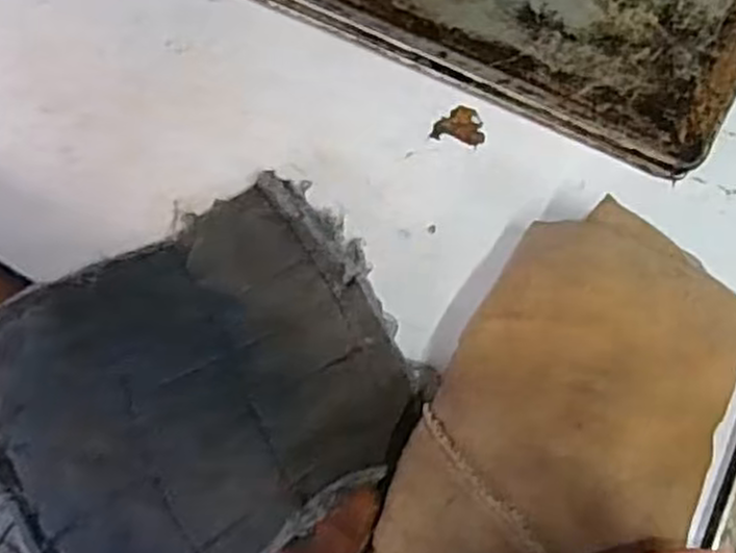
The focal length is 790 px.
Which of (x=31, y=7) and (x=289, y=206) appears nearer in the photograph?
(x=289, y=206)

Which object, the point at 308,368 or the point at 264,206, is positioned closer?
the point at 308,368

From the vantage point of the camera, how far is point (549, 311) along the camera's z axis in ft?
1.188

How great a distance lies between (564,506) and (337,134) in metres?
0.237

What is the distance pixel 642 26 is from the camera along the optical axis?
0.437m

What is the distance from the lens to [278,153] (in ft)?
1.527

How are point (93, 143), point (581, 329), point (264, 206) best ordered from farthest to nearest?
point (93, 143) > point (264, 206) > point (581, 329)

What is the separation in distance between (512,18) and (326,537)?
11.65 inches

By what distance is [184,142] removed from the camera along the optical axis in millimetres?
479

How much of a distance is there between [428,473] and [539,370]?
65 mm

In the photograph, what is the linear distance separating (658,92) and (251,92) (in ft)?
0.775

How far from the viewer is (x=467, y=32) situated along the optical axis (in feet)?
1.499

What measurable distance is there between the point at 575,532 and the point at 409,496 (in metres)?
0.072

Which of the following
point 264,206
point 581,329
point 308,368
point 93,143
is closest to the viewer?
point 581,329

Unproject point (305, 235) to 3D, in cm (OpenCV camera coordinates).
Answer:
(-3.0, -2.3, 43.6)

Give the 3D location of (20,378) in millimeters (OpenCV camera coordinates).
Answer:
(-152, 43, 414)

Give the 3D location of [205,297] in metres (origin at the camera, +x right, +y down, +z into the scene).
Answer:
(-0.077, 0.008, 0.430)

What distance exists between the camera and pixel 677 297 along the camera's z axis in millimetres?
351

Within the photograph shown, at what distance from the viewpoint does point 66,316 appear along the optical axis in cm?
43.0

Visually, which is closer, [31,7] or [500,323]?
[500,323]

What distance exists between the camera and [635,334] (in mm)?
351

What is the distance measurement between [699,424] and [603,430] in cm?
4.6

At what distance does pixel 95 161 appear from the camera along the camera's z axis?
0.491m
